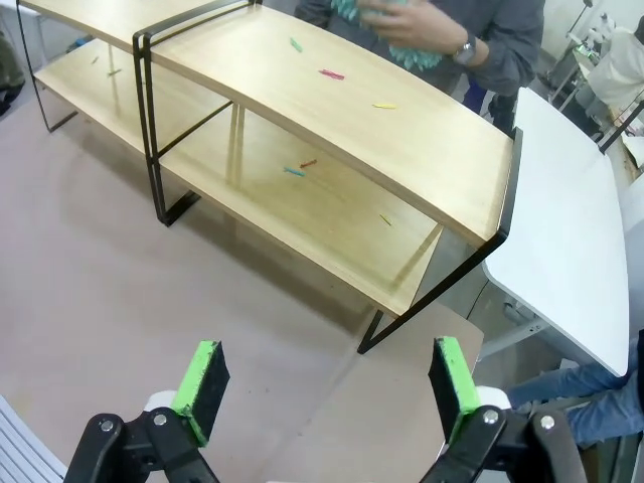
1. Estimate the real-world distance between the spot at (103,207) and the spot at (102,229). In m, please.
0.050 meters
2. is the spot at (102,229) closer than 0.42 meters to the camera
no
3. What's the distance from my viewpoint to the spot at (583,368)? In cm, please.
105.5 centimeters
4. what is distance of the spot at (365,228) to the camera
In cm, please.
49.9 centimeters
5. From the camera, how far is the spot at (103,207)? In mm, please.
584 millimeters
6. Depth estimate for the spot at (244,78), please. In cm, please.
32.1 centimeters
